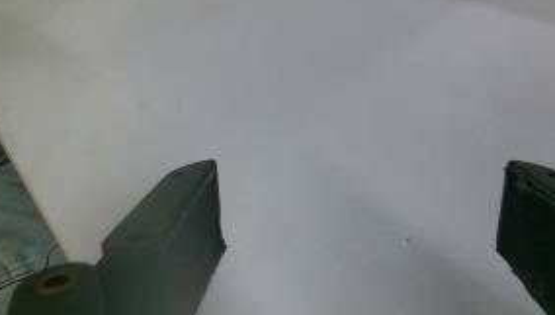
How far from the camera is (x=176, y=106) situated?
0.212 meters

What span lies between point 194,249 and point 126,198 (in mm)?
115

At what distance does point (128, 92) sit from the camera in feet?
0.754

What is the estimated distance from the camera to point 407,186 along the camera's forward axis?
151mm

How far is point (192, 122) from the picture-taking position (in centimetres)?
20.3

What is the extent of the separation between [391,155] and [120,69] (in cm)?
16.2

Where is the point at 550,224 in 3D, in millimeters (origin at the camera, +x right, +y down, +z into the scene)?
(50, 12, 72)

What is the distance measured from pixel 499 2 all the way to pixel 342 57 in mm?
76

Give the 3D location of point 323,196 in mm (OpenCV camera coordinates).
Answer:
(18, 15, 160)

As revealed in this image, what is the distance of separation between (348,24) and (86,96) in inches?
5.66

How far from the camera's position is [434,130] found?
0.160m

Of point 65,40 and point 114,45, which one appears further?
point 65,40

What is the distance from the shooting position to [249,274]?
0.152 metres

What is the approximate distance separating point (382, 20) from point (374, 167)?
83 mm

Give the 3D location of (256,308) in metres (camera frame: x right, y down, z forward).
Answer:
(-0.007, 0.051, 0.144)

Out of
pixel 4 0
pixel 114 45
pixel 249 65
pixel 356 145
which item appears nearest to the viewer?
pixel 356 145

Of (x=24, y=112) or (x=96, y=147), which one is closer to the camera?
(x=96, y=147)

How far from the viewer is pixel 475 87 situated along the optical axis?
165 millimetres

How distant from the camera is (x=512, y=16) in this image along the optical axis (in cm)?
17.9

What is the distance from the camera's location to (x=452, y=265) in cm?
13.1

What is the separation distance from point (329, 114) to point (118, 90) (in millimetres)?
119

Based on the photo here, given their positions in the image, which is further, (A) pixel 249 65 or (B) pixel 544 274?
(A) pixel 249 65

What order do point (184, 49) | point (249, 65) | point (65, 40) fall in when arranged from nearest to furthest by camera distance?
point (249, 65) → point (184, 49) → point (65, 40)
